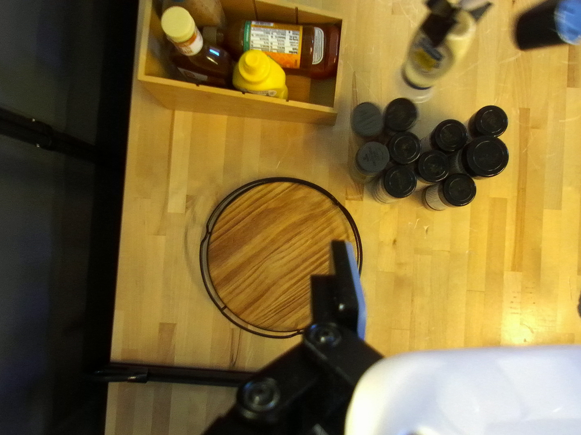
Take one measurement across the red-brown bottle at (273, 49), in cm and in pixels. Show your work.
Real size ≈ 16.3 cm
Edge pixels: (227, 47), (339, 52)
Apparent size = sqrt((339 - 227)^2 + (52 - 47)^2) = 112 px
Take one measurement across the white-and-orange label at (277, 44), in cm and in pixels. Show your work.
Real size ≈ 7.9 cm
Edge pixels: (243, 41), (301, 47)
Apparent size = sqrt((301 - 243)^2 + (47 - 41)^2) = 58 px
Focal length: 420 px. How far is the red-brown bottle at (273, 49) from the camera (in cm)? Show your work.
Distance from the camera = focal length * real size / apparent size = 420 * 16.3 / 112 = 61.1 cm
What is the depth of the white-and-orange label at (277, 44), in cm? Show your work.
Distance from the camera = focal length * real size / apparent size = 420 * 7.9 / 58 = 57.2 cm
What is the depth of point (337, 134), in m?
0.675
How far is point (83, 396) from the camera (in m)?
0.843
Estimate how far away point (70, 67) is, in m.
0.785
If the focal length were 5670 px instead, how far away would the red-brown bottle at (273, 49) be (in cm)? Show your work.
Distance from the camera = focal length * real size / apparent size = 5670 * 16.3 / 112 = 825.2 cm
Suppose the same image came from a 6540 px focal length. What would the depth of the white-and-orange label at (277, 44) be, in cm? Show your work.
Distance from the camera = focal length * real size / apparent size = 6540 * 7.9 / 58 = 890.8 cm
